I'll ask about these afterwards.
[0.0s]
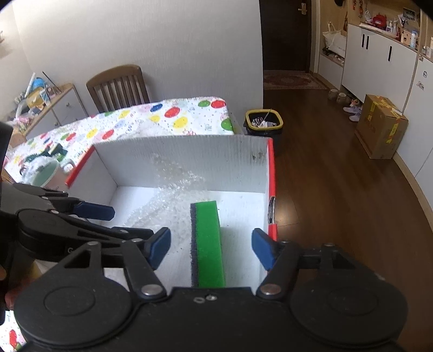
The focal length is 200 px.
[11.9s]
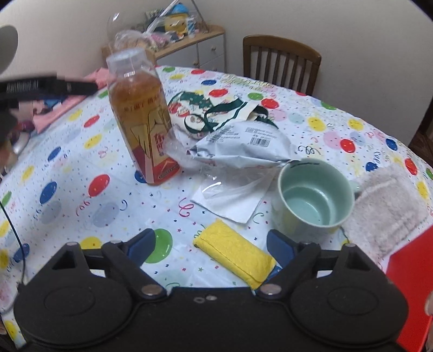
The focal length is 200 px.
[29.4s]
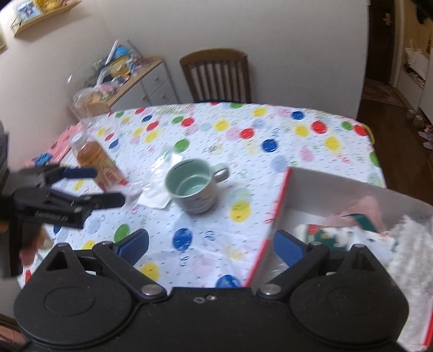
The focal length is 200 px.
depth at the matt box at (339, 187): 27.1 centimeters
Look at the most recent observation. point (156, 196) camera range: 45.3 centimeters
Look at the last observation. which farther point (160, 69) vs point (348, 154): Point (160, 69)
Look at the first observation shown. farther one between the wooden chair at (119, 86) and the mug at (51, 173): The wooden chair
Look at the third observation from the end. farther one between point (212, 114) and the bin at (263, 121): The bin at (263, 121)
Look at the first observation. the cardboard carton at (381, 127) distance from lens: 103.1 centimeters
